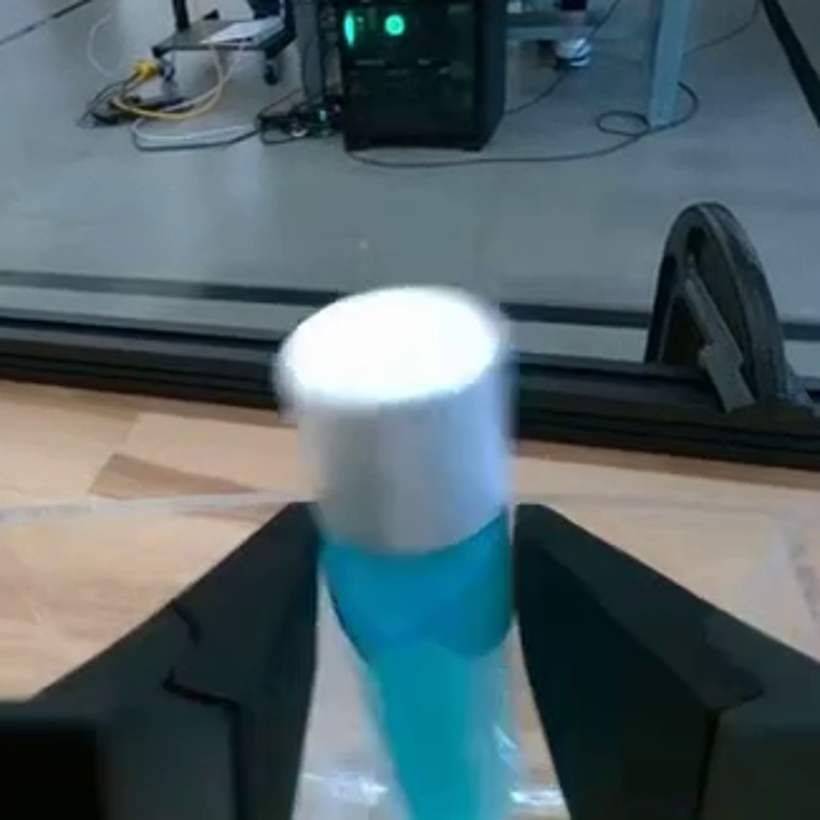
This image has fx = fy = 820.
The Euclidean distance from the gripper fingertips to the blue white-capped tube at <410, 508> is 2 centimetres.
